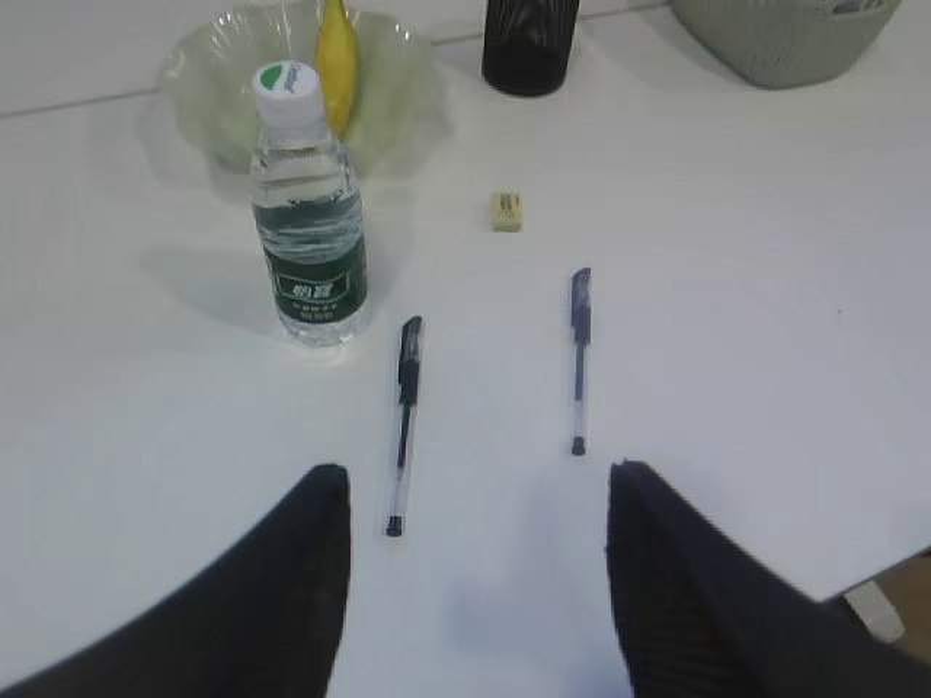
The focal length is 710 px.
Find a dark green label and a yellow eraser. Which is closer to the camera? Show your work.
Dark green label: at (317, 294), depth: about 42.3 cm
Yellow eraser: at (505, 204), depth: about 54.8 cm
Compare the depths: 42.3 < 54.8
Closer to the camera: dark green label
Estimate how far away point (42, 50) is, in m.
0.66
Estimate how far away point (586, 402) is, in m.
0.45
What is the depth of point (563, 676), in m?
0.35
